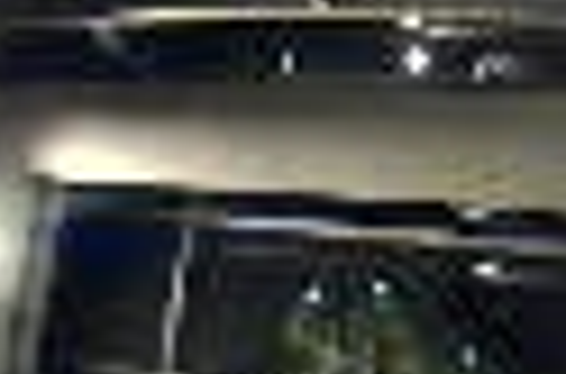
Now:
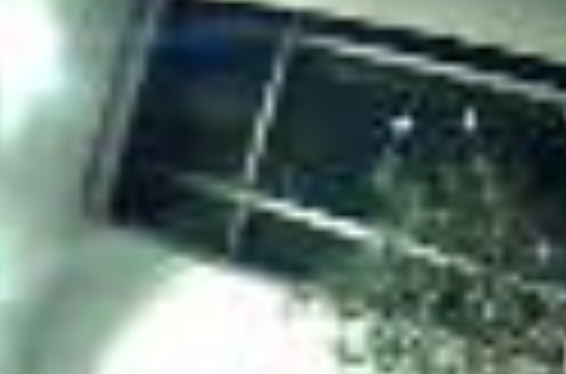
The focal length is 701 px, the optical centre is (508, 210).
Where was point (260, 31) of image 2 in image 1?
[165, 215]
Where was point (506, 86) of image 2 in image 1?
[418, 240]
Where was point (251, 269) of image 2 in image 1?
out of view
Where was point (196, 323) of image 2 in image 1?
out of view
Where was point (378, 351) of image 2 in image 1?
out of view
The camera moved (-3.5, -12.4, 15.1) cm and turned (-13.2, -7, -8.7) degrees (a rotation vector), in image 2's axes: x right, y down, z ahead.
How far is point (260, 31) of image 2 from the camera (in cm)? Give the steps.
Same point in image 1: (165, 215)
Lens distortion: too large to triangulate
Depth by eye ~ 402.6 cm
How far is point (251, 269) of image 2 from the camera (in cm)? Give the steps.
Same point in image 1: out of view, so can't triangulate
Depth by eye ~ 381.2 cm
